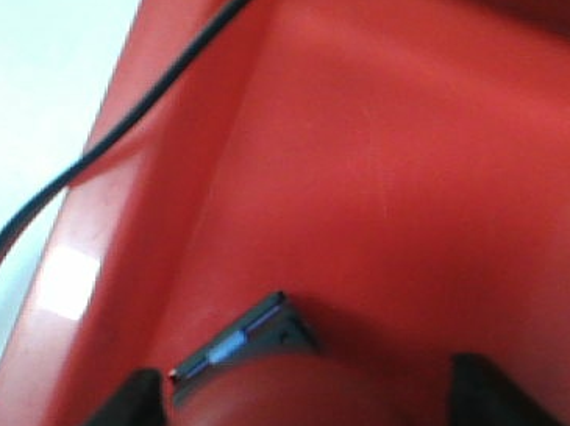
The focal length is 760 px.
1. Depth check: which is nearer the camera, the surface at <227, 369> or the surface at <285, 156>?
surface at <227, 369>
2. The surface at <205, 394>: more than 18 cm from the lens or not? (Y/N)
N
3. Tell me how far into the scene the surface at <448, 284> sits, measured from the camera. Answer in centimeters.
18.1
